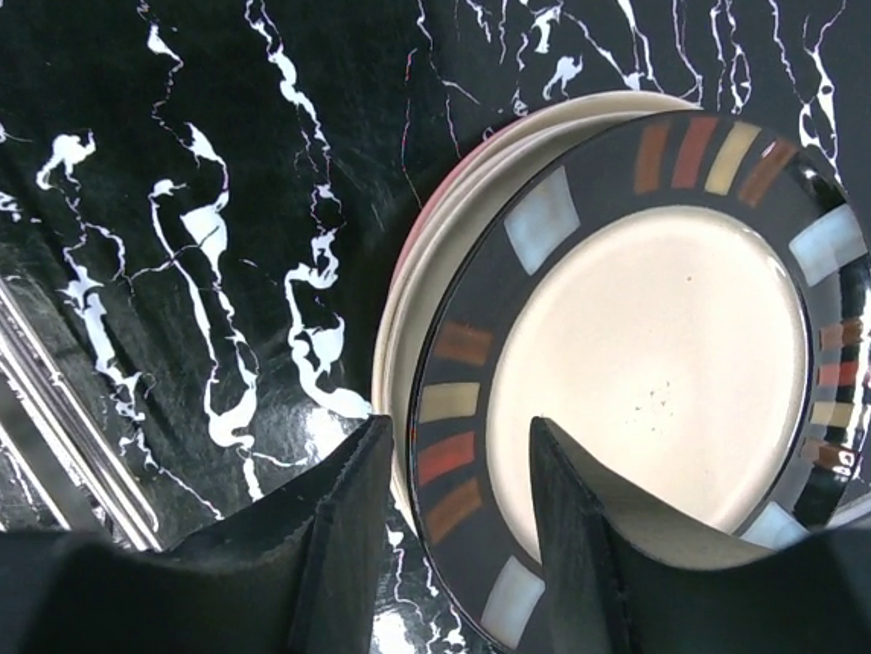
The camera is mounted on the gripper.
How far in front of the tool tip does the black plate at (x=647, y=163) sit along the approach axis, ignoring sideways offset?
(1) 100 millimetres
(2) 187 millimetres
1
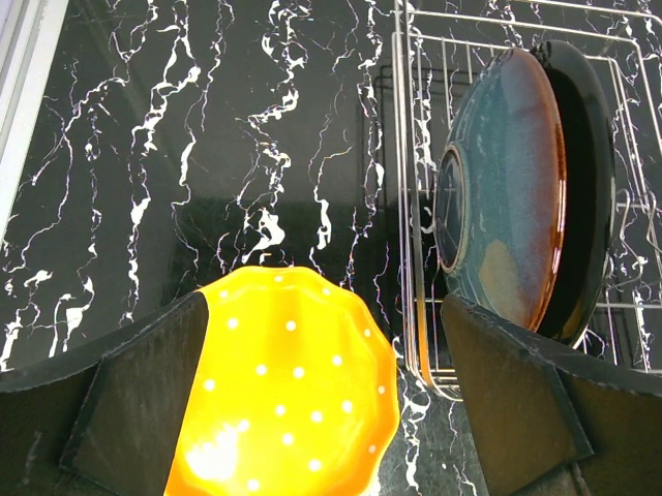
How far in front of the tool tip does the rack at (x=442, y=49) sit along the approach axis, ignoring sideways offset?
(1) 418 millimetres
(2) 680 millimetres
1
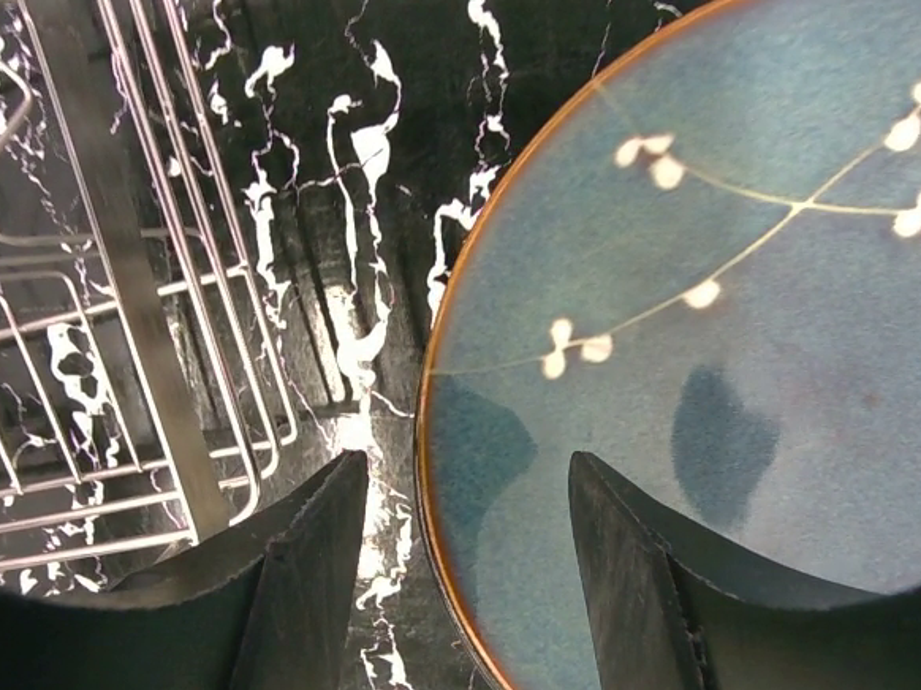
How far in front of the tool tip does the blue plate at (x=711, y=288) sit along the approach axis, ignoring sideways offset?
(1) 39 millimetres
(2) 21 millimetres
1
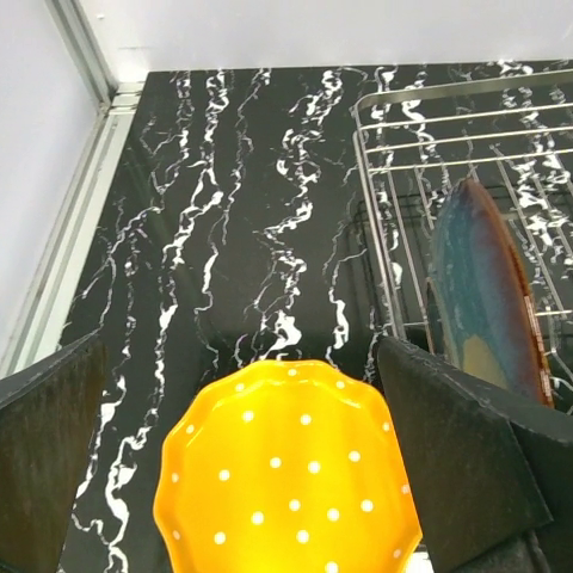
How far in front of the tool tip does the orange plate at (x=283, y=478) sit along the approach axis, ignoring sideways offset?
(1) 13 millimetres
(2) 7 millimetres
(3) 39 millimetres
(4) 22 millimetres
3
